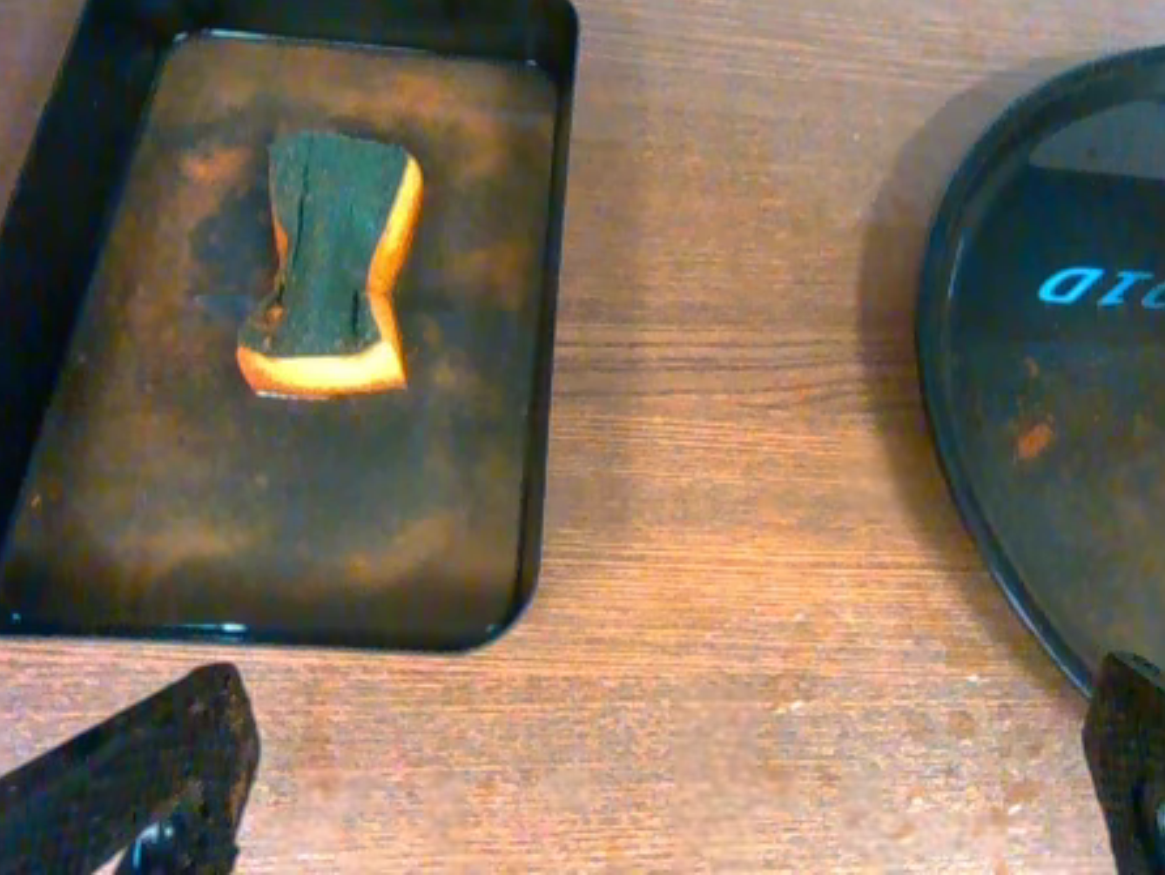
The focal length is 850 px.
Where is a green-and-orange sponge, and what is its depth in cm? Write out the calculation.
Position in the image: (335, 262)
Opposite edges: (319, 398), (342, 135)
Apparent size = √((342 − 319)² + (398 − 135)²) = 264 px
Real size ≈ 10.0 cm
Depth = focal length × real size ÷ apparent size = 850 × 10.0 ÷ 264 = 32.2 cm
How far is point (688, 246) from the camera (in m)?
0.36
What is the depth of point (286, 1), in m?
0.35
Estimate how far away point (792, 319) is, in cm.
34.9
